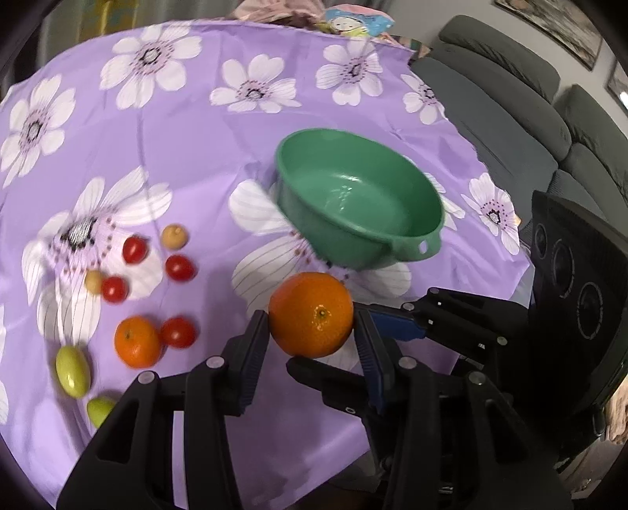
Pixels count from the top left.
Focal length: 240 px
Query: From where this photo was taken, how far away is the orange at (310,314) (inches)? Don't use digits.
Result: four inches
Query: From where this photo was taken, how far away is the green bowl at (353,196) (inches)? Don't use digits.
Result: thirteen inches
Query: From where this photo was taken, how far away is the purple flowered tablecloth at (196,130) (inches)? Don't use digits.
Result: fourteen inches
Query: From where this photo was taken, how far away is the surface at (283,183) (inches)? Don't use digits.
Result: nine inches
Query: From where this photo was taken, how far away is the surface at (183,336) (inches)? Don't use digits.
Result: six inches
Query: From where this photo was taken, how far away is the surface at (278,320) (inches)? Don't use digits.
Result: four inches
Query: Relative to the camera, is the surface at (449,387) nearer than the surface at (143,141)?
Result: yes
Query: Could you estimate how far the surface at (348,438) is from the camera (inches)? Don't use digits.
Result: six inches
